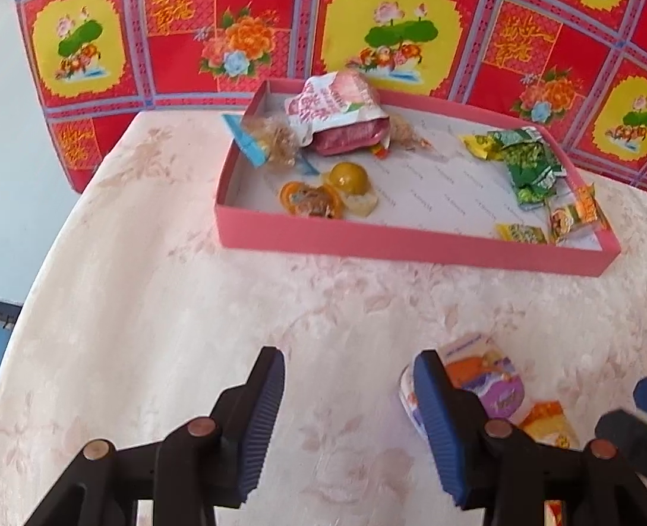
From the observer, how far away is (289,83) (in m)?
0.287

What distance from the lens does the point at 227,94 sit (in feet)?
0.982

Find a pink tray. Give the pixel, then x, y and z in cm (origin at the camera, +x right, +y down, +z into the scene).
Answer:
[407,247], at (4.7, -0.9, 20.1)

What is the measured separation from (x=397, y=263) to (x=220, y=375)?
0.119 metres

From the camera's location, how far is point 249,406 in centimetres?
8.6

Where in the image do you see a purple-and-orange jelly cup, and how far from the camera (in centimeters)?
(485, 377), 15.3 centimeters

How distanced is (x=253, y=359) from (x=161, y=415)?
5.3 cm

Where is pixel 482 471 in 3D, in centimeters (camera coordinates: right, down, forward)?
(3.3, 4.4, 6.2)

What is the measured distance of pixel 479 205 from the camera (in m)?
0.254

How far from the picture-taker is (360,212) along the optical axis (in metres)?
0.229

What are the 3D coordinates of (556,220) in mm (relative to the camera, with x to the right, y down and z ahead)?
(179, -33, 237)

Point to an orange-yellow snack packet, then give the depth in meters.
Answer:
(549, 424), 0.135 meters

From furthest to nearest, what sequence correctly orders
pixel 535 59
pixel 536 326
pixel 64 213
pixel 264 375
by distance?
pixel 64 213
pixel 535 59
pixel 536 326
pixel 264 375

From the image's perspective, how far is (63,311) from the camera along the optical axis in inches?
6.50

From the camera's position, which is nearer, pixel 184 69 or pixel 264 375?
pixel 264 375

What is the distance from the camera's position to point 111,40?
0.240m

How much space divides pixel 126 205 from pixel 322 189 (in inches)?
5.25

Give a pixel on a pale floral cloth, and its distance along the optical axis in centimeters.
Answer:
(243, 321), 18.0 centimeters

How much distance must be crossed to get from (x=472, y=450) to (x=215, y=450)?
2.25 inches

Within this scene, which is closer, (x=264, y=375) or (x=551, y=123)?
(x=264, y=375)

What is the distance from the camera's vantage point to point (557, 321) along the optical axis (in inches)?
7.70
